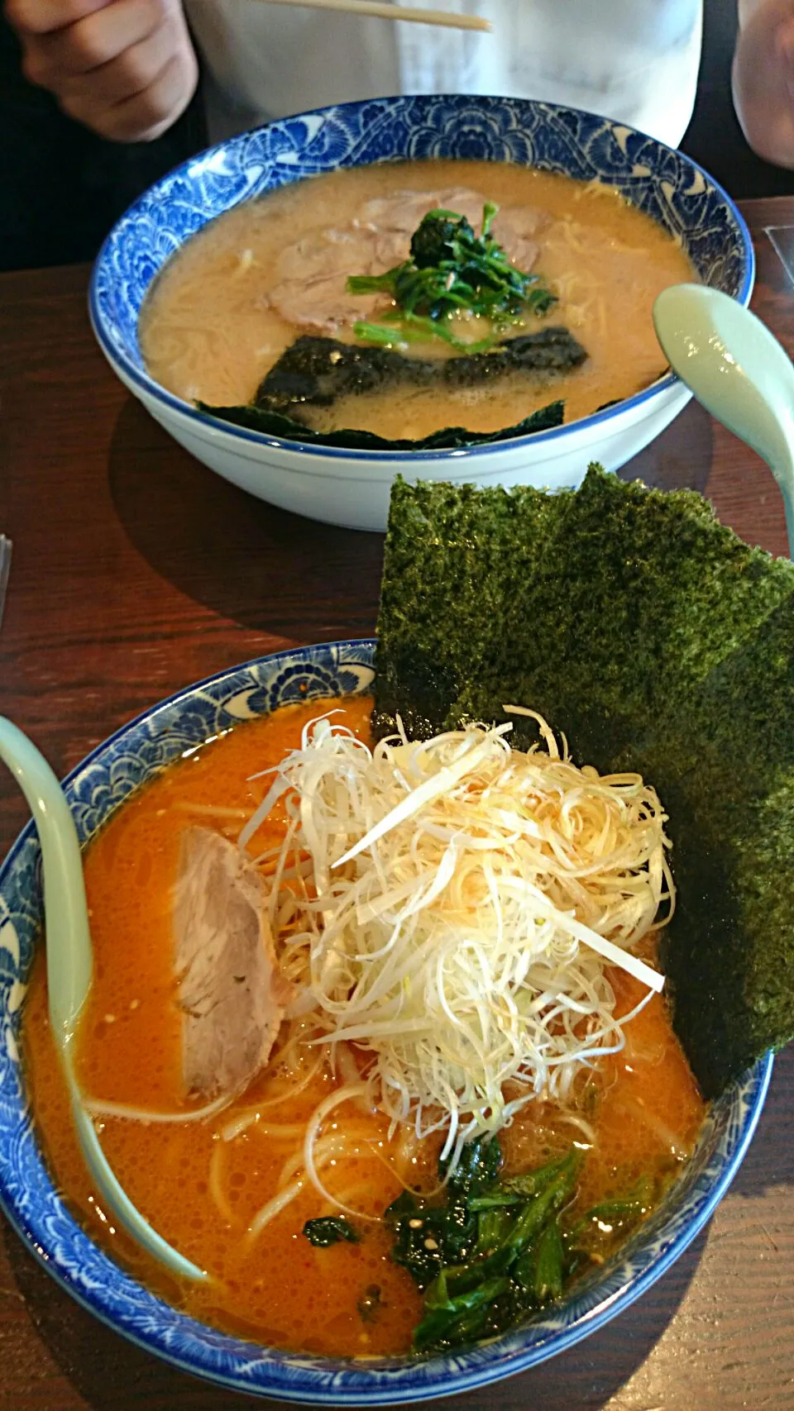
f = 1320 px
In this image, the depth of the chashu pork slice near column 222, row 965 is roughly 30.2 cm.
